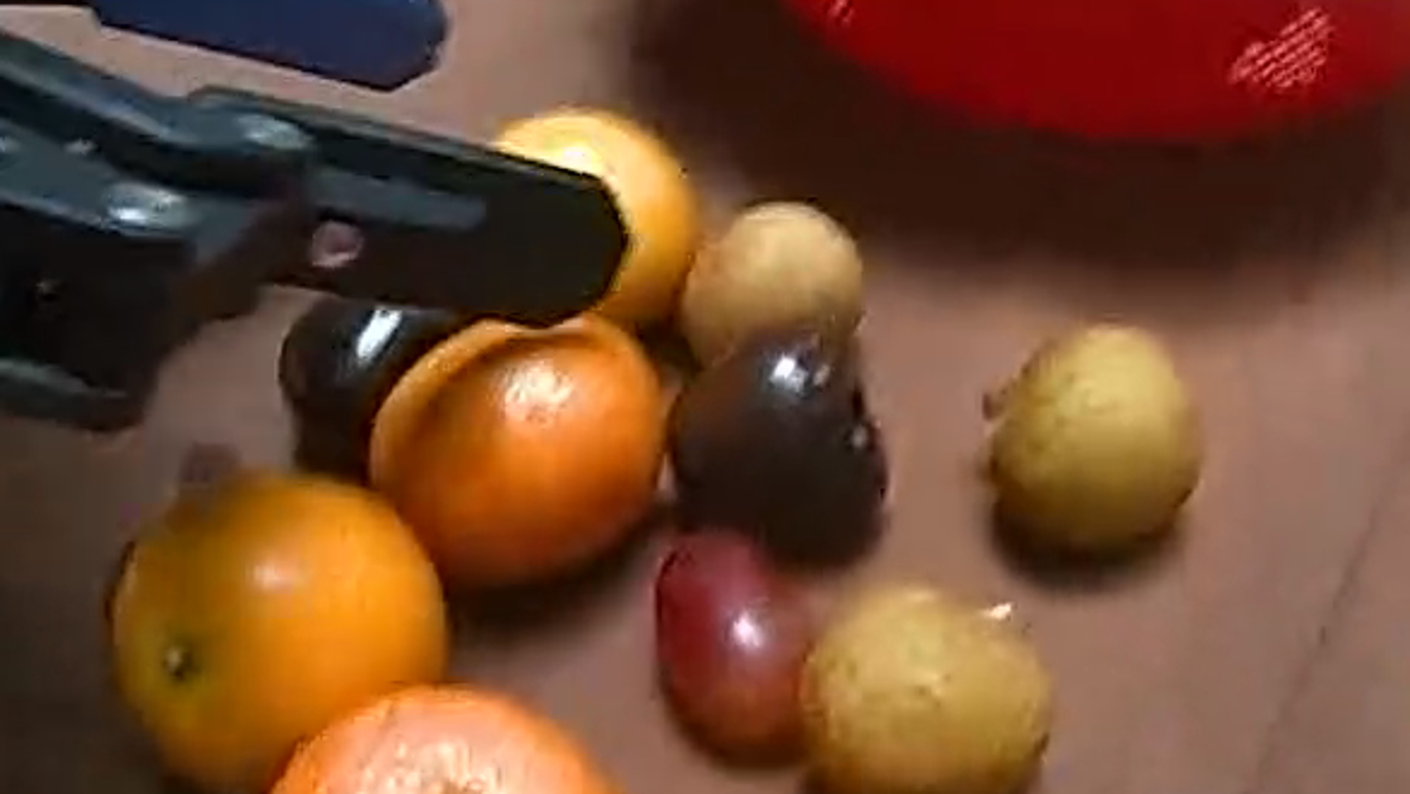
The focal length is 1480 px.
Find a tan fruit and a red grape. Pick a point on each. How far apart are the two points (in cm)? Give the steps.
Tan fruit: pixel (929, 701), depth ≈ 15.3 cm
Red grape: pixel (730, 624), depth ≈ 16.6 cm
Difference across the image ≈ 2.2 cm
Depth difference = 16.6 - 15.3 = 1.3 cm
Distance = sqrt(difference across the image^2 + depth difference^2) = sqrt(2.2^2 + 1.3^2) = 2.6 cm
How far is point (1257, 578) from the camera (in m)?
0.19
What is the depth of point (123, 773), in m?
0.18
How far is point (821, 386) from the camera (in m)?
0.17
